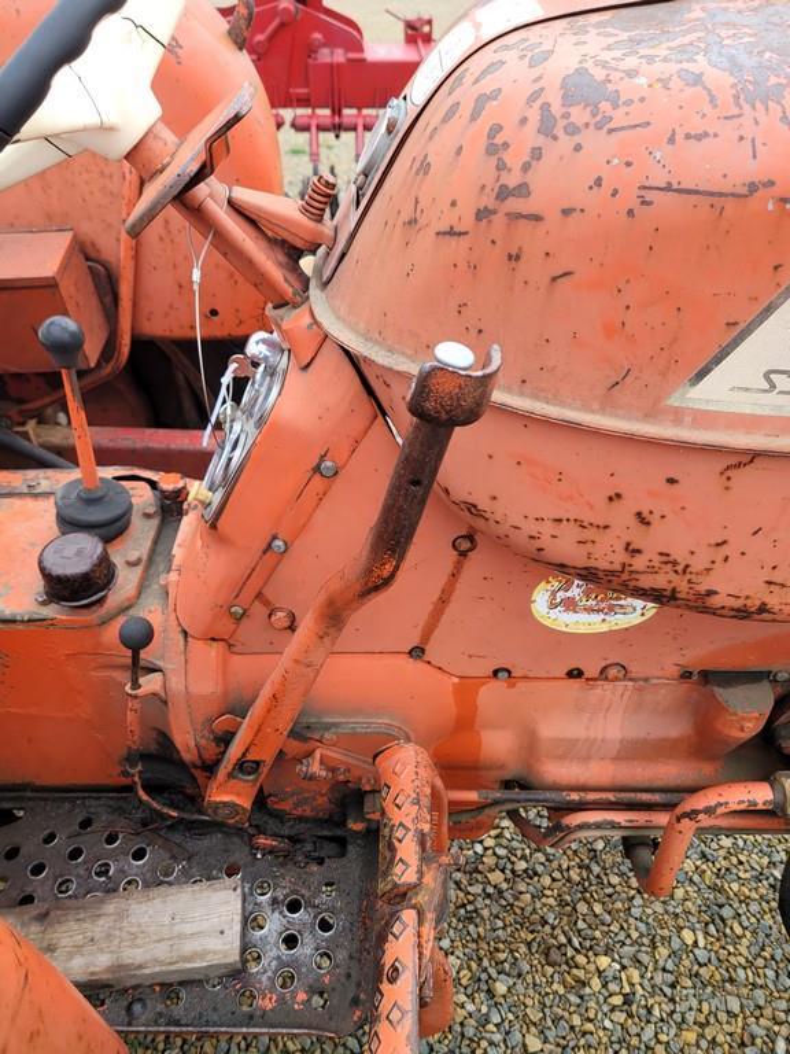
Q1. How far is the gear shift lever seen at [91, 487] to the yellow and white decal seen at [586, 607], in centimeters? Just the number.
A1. 55.4

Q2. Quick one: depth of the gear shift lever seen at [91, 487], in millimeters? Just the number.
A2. 1312

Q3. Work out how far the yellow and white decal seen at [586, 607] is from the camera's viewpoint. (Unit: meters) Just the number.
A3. 1.147

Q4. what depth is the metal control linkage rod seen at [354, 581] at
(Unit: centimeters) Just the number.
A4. 98.5

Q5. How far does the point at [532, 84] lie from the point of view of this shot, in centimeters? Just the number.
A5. 93.6

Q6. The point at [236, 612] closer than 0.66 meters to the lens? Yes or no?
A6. No.

